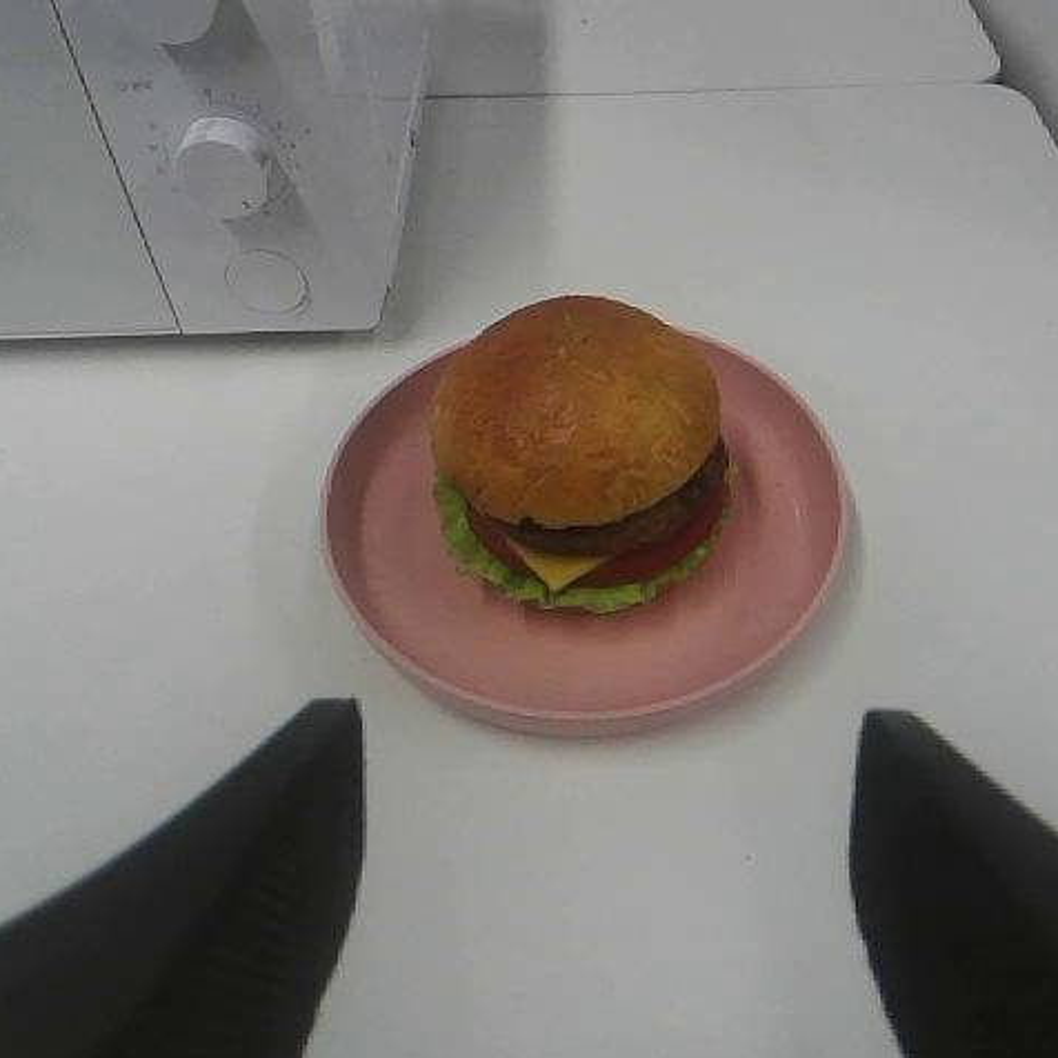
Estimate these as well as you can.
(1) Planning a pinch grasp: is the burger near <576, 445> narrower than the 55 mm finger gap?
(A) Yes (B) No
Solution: B
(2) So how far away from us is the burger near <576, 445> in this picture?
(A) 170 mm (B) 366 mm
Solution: B
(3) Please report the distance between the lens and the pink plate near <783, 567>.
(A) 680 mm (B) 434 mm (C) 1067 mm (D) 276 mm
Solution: B
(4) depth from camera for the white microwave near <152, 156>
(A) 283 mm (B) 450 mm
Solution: B
